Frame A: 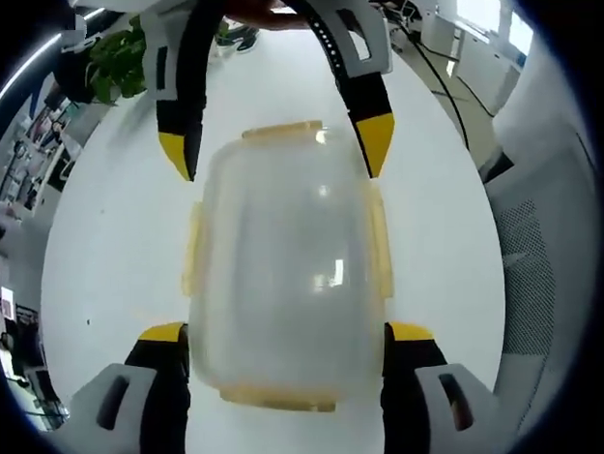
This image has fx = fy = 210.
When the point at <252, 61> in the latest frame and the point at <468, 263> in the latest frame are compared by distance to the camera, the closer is the point at <468, 263> in the latest frame.
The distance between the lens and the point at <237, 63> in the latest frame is 36.3 cm.
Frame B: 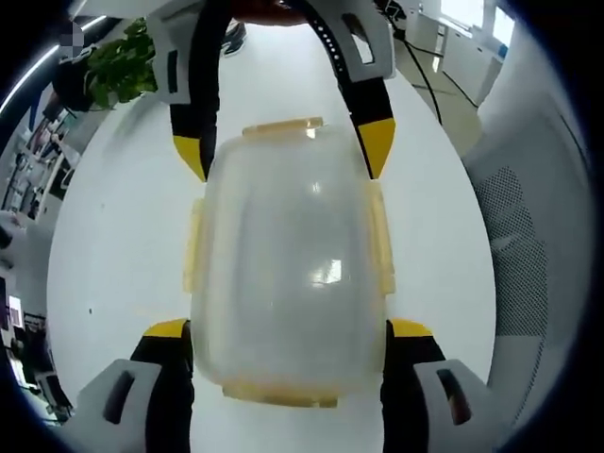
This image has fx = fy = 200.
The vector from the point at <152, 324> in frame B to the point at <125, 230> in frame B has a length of 15.8 cm.
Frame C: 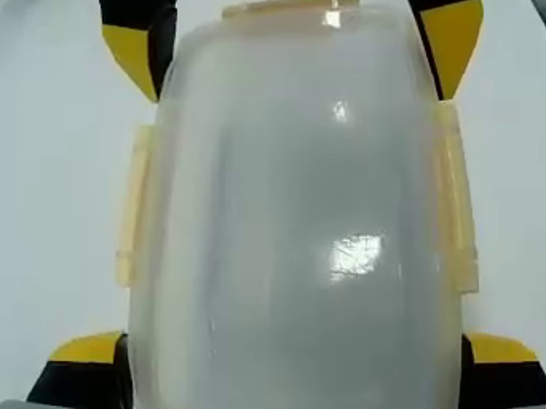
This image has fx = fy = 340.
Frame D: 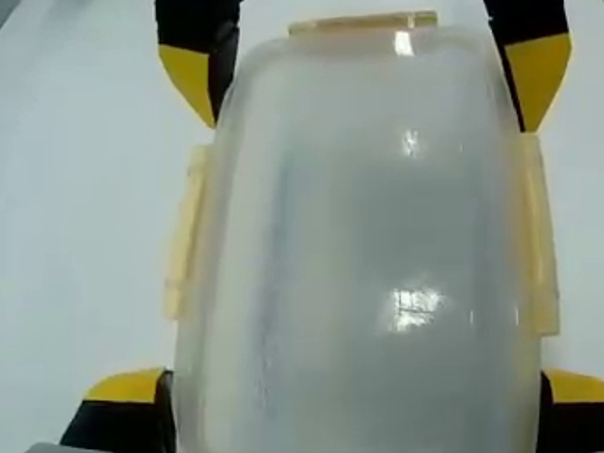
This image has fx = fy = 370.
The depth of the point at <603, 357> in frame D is 12.3 cm.
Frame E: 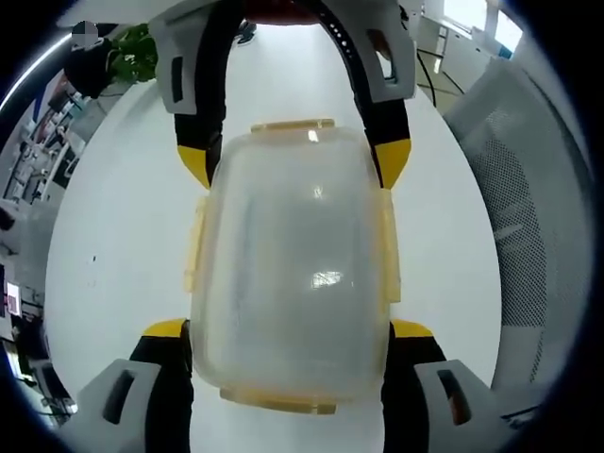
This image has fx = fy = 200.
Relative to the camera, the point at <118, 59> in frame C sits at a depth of 11.5 cm.
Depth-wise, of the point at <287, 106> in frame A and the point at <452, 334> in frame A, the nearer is the point at <452, 334> in frame A.
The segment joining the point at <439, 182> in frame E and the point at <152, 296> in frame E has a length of 35.7 cm.
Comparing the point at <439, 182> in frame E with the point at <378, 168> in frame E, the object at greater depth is the point at <439, 182> in frame E.
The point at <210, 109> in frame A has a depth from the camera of 29.0 cm.
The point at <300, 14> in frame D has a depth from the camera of 25.4 cm.
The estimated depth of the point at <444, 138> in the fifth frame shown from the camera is 19.7 cm.
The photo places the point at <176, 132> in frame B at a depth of 9.8 cm.
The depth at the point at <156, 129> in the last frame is 30.8 cm.
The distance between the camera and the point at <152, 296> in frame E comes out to 18.1 cm.
